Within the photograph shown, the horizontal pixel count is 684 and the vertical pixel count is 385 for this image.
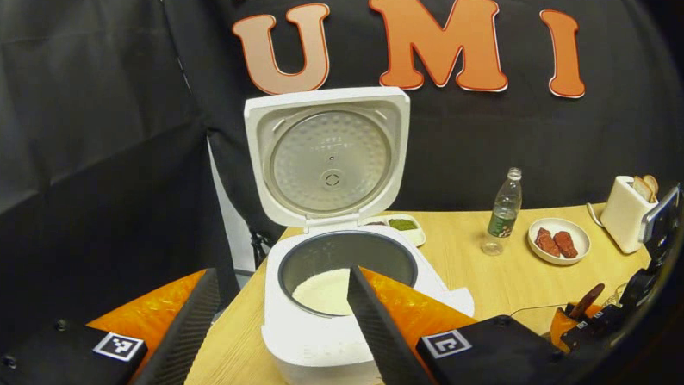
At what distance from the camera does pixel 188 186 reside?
0.839 metres

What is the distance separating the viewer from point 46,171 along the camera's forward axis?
31.3 cm

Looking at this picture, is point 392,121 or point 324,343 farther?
point 392,121

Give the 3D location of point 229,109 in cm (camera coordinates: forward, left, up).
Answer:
(88.7, 39.8, 33.8)

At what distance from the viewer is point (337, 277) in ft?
1.692

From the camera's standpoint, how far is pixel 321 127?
1.255ft

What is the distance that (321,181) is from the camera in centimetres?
44.5

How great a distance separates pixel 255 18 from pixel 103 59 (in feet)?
1.616

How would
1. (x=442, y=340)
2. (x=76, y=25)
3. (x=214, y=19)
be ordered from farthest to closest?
(x=214, y=19) > (x=76, y=25) > (x=442, y=340)

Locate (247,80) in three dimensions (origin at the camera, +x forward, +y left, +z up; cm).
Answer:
(83.6, 31.4, 44.0)

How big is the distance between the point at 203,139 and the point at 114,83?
45.2 centimetres

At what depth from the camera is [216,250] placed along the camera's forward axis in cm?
106.4

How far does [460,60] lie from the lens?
600 mm

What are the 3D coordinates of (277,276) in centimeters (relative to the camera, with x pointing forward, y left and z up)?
(37.9, 8.8, -14.2)

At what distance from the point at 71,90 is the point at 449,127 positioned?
0.978 m

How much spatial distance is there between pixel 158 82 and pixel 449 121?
0.892m

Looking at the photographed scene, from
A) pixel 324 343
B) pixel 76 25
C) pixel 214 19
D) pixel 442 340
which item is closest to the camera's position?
pixel 442 340

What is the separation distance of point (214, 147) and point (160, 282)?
0.606 metres

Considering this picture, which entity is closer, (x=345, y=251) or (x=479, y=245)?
(x=345, y=251)

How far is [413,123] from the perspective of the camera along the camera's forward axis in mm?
726

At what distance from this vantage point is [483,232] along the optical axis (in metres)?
0.683

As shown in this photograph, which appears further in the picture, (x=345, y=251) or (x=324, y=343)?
(x=345, y=251)

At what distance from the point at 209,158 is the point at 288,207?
690 millimetres
